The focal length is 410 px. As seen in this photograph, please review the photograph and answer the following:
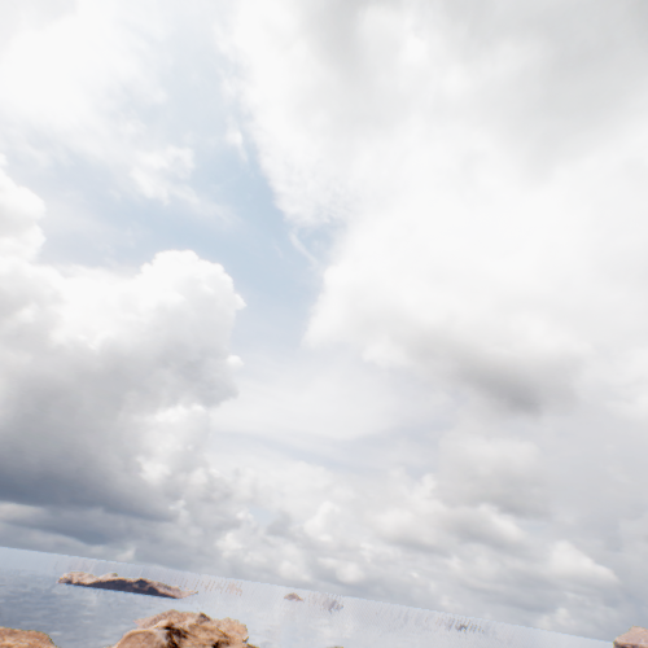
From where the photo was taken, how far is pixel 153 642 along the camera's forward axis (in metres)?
36.8

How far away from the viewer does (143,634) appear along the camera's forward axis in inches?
1475

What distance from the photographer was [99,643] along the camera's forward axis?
243 ft

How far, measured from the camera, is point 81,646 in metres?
70.5

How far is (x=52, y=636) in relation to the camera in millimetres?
73351

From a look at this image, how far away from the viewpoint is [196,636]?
4967cm
